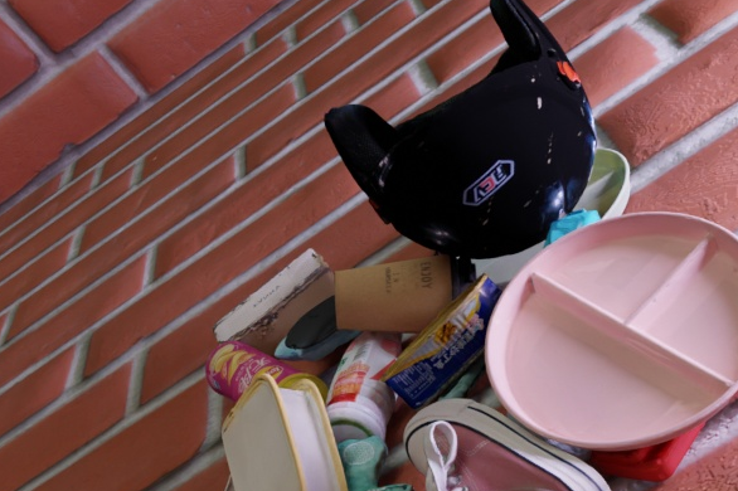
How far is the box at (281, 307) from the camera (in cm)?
144.2
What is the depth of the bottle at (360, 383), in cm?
118.0
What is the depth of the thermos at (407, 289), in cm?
118.6
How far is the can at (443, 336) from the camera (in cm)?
111.4
